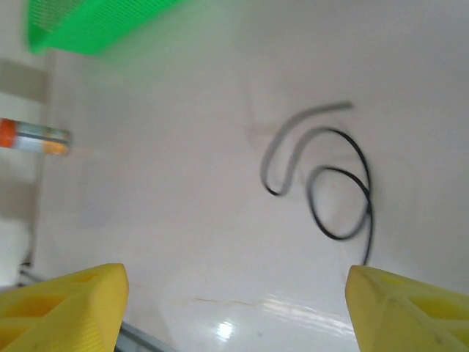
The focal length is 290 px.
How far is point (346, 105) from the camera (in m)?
0.237
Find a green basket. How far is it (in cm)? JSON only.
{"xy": [78, 26], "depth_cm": 39.3}
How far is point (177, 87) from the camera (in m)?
0.374
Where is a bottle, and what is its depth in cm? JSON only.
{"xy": [18, 135], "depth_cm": 49.9}
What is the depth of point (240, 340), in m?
0.279
